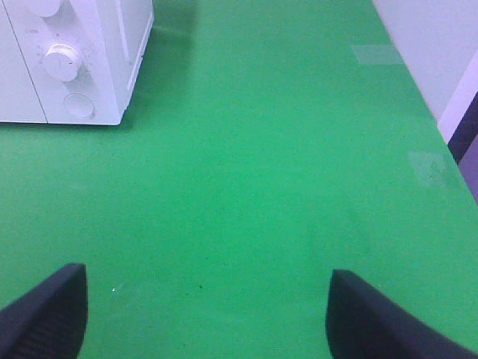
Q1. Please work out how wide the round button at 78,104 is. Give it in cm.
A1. 3.4

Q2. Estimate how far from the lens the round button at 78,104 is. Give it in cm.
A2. 50.0

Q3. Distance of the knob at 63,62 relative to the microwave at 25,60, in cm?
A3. 5.2

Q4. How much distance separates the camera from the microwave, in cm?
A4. 46.0

